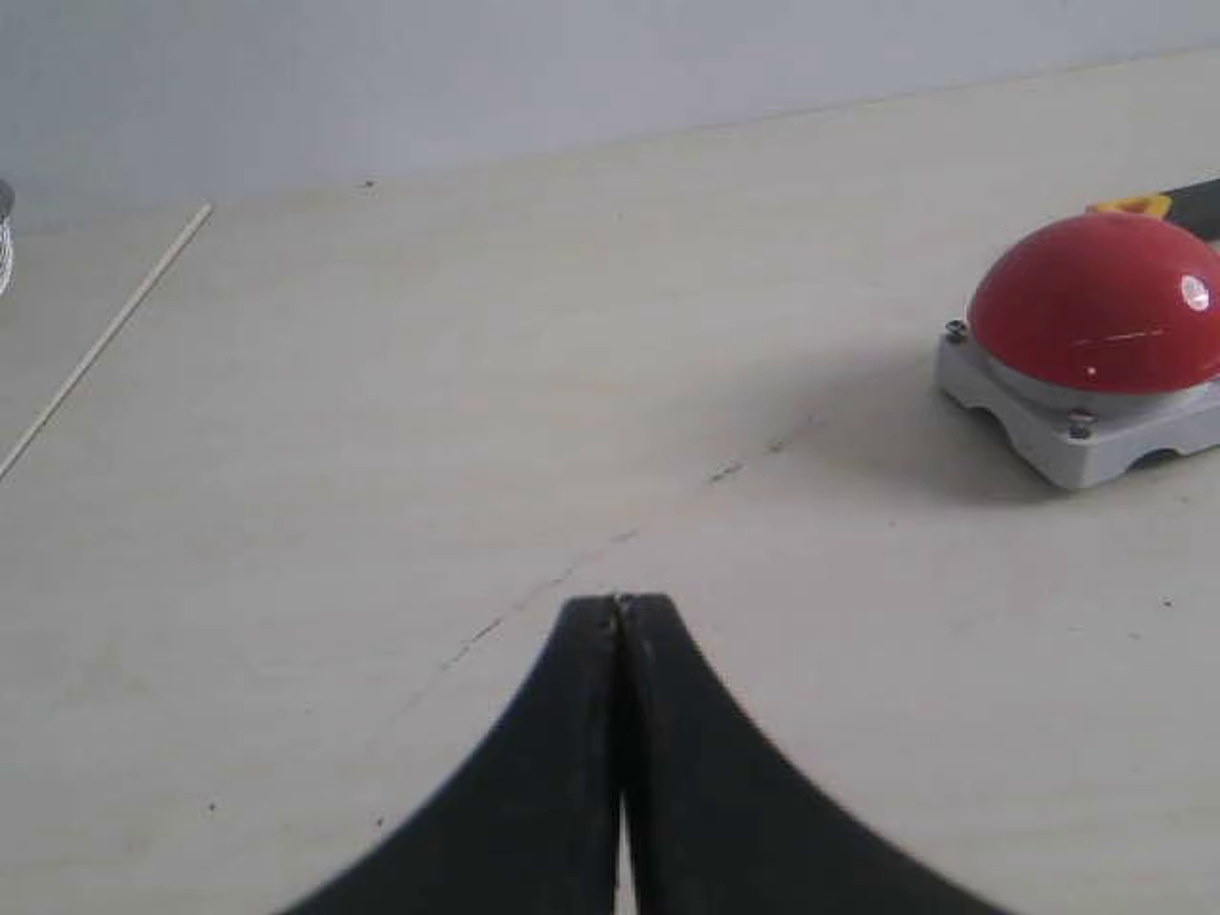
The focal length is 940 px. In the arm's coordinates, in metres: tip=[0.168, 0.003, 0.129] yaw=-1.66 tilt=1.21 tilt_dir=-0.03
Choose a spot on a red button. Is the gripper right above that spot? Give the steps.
Red button: pixel (1100, 300)
Going straight down, the gripper lands: below the picture
Offset right in the picture ≈ 0.144 m
Offset up in the picture ≈ 0.184 m
Picture right, in the arm's axes = (cos(yaw), sin(yaw)) = (cos(-1.66), sin(-1.66)) = (-0.089, -0.996)
Picture up, in the arm's axes = (-sin(yaw), cos(yaw)) = (0.996, -0.089)
Move = offset right * picture right + offset up * picture up = 0.144 * (-0.089, -0.996) + 0.184 * (0.996, -0.089) = (0.170, -0.160) m
Goal = tip + move = (0.168, 0.003) + (0.170, -0.160) = (0.338, -0.157) m
Length of the move = sqrt(0.170^2 + (-0.160)^2) = 0.233 m
Lined up (within 0.02 m)? 0.233 >= 0.02, so no
